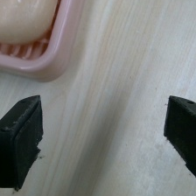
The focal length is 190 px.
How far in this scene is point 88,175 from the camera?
0.145m

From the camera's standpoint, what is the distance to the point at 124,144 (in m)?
0.147

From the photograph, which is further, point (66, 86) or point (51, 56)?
point (66, 86)

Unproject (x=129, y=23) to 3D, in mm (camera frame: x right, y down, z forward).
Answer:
(24, -59, 151)

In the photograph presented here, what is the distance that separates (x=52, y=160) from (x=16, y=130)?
0.086 meters

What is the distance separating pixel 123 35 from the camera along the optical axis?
15.0 cm

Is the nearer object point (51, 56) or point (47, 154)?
point (51, 56)

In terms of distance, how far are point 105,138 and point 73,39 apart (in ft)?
0.263

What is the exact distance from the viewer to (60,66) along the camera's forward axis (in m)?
0.137

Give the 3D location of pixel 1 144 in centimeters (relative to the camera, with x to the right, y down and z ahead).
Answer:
(-3.4, 1.6, 6.4)

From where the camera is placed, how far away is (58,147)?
14.5cm

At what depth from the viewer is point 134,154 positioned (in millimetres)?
147

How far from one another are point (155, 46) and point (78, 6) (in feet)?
0.217

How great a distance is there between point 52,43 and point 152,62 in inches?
3.09

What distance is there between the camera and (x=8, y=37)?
0.112 m

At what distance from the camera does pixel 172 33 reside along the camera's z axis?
15.1cm

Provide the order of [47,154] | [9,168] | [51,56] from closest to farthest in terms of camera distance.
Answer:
1. [9,168]
2. [51,56]
3. [47,154]

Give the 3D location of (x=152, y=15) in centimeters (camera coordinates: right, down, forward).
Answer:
(4.3, -6.6, 15.2)

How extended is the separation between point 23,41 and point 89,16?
60 millimetres

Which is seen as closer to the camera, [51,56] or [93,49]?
[51,56]

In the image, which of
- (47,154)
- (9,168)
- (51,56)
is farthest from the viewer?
(47,154)

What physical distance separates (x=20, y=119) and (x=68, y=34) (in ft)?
0.248

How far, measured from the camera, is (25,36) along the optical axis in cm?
11.3
